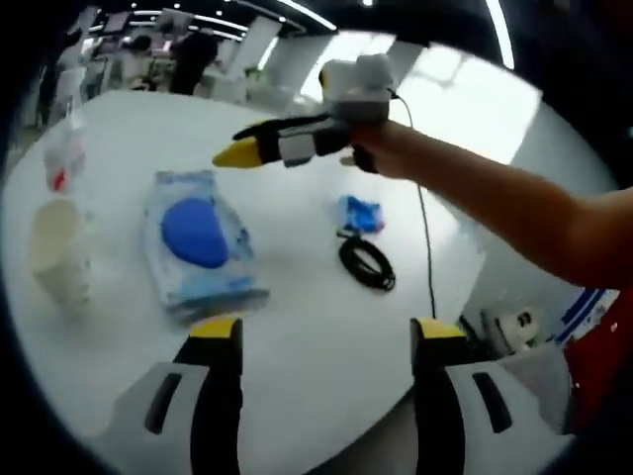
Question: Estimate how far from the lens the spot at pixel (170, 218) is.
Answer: 19.6 centimeters

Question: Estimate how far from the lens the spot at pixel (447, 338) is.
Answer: 7.9 centimeters

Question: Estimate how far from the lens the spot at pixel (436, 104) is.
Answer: 198.3 centimeters

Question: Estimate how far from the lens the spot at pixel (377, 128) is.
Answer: 19.4 centimeters

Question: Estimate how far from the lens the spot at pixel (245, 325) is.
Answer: 17.0 centimeters

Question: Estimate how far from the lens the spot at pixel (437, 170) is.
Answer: 18.3 centimeters

